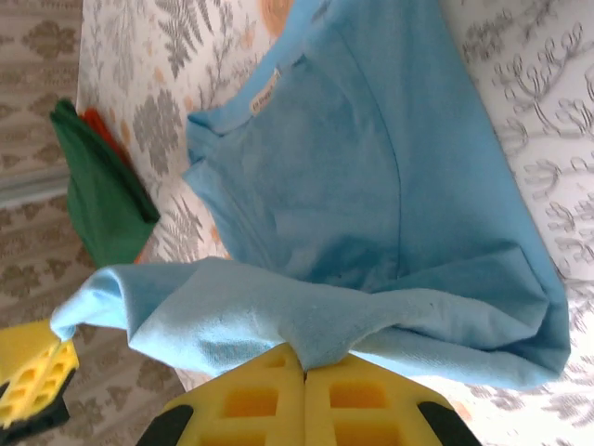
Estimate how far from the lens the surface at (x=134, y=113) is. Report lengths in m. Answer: Somewhere near 0.444 m.
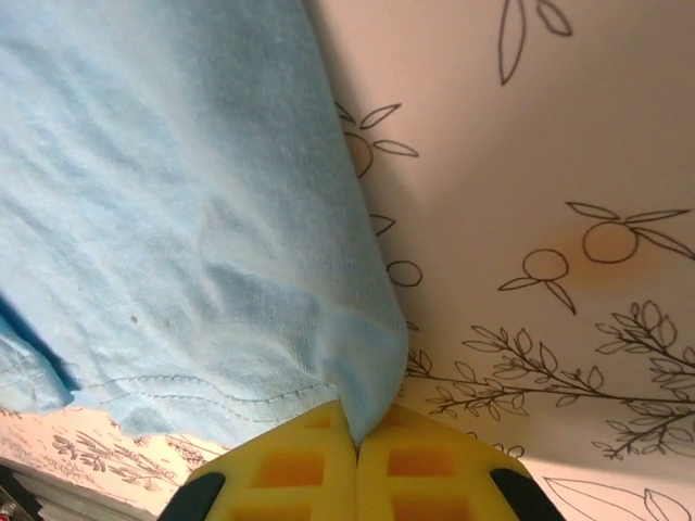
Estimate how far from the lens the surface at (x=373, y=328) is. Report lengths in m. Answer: Somewhere near 0.077 m.
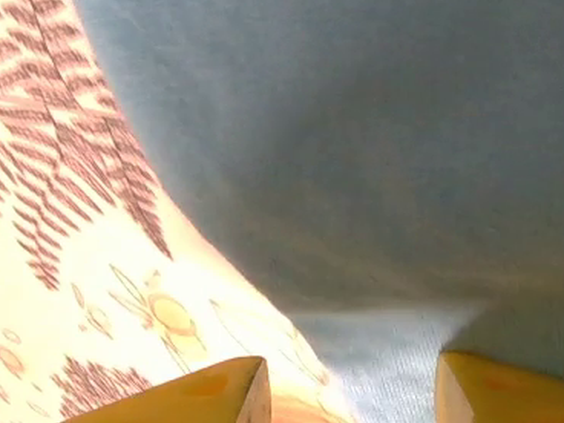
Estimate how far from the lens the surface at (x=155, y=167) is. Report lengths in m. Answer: Somewhere near 0.100 m.
